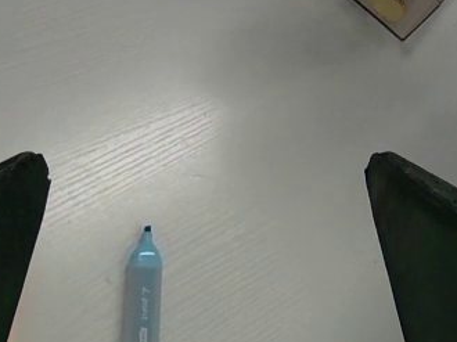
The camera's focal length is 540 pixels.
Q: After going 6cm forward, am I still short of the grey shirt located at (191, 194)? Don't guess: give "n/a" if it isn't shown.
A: n/a
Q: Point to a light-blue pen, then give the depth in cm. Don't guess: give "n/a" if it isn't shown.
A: (140, 310), 35.5cm
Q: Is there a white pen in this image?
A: no
